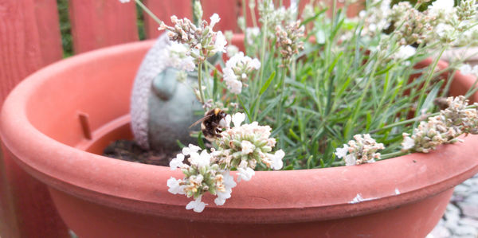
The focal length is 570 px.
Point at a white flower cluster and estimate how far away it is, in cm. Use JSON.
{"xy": [222, 161], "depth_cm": 26.8}
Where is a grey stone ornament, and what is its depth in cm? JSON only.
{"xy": [162, 103], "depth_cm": 47.8}
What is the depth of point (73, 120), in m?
0.488
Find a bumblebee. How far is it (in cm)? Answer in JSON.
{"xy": [211, 123], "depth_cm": 29.8}
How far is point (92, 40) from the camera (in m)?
0.637
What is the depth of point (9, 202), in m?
0.545
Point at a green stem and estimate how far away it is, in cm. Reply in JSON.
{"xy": [261, 65], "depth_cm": 37.5}
